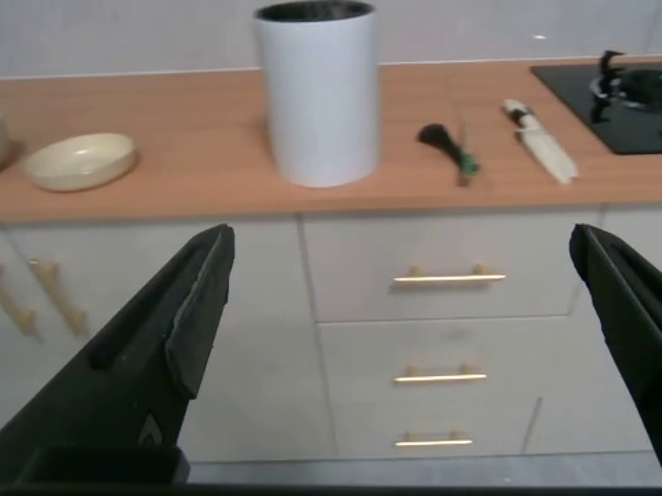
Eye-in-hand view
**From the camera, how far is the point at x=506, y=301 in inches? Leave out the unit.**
25.1

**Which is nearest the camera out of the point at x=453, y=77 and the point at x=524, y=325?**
point at x=524, y=325

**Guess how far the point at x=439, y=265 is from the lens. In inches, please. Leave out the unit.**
23.7

